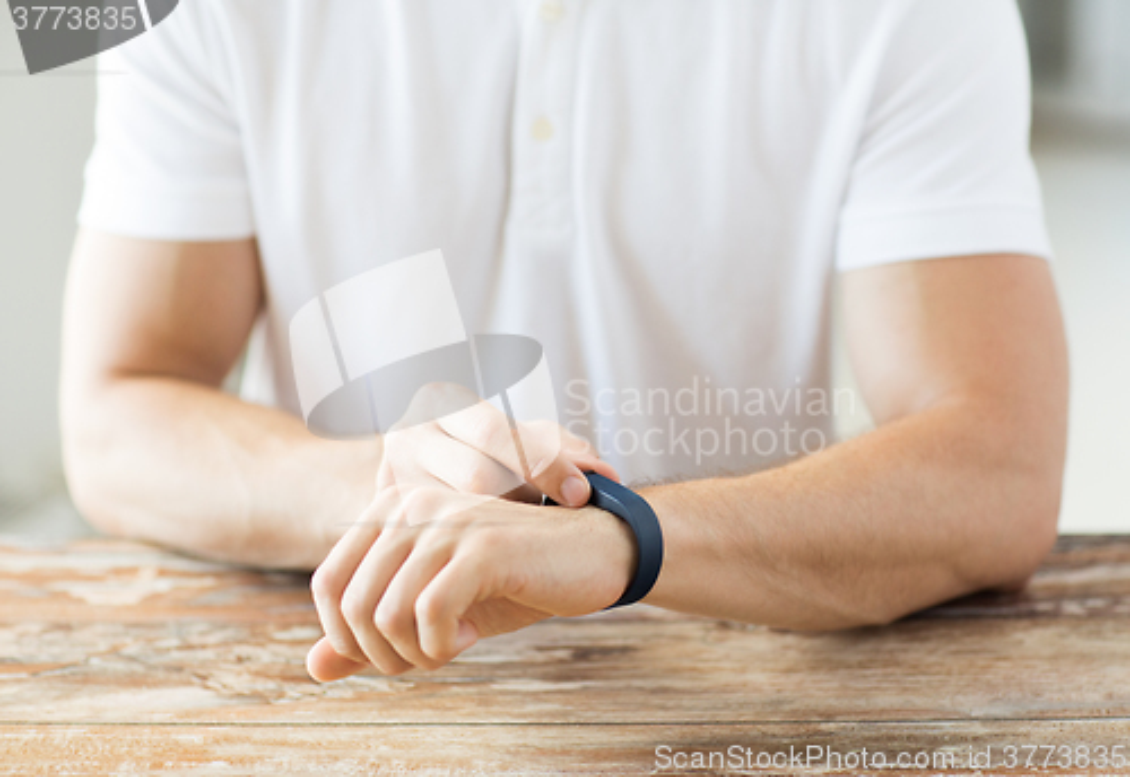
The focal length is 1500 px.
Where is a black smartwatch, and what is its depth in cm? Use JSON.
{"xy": [636, 525], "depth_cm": 74.3}
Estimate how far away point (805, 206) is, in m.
1.049
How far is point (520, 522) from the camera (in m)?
0.718
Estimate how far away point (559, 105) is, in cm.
106.0
